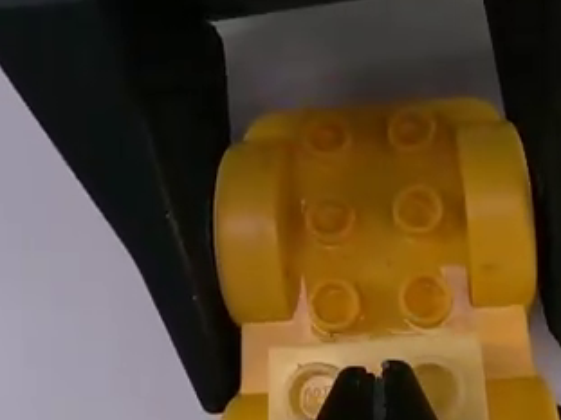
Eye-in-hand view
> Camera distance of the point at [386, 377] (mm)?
88 mm
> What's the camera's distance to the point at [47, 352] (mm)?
157 mm
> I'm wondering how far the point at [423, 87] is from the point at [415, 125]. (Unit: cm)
4.3 cm
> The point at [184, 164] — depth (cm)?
11.3 cm
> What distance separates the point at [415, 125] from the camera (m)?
0.115 m
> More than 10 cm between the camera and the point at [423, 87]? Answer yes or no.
yes
